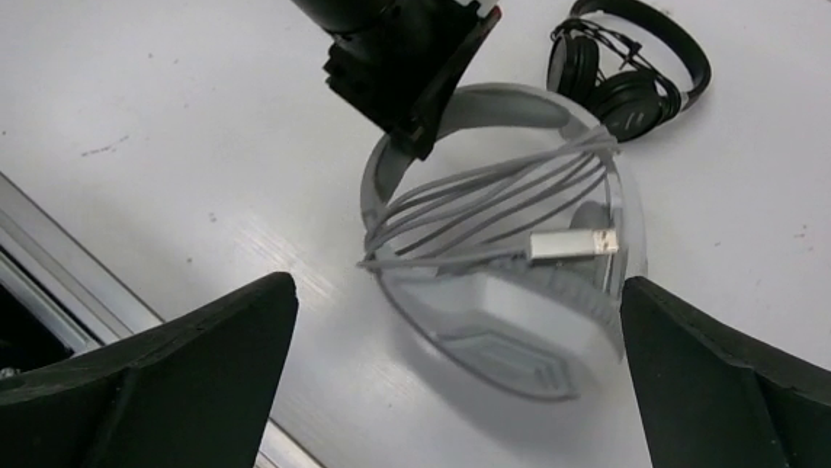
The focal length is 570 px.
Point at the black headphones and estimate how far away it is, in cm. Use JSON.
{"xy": [637, 99], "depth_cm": 49.1}
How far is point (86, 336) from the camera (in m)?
0.43
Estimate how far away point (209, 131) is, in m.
0.51
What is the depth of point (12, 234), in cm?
46.6
